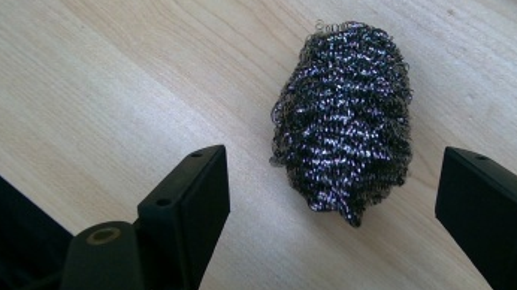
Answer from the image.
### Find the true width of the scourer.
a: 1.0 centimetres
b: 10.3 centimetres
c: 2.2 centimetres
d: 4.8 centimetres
d

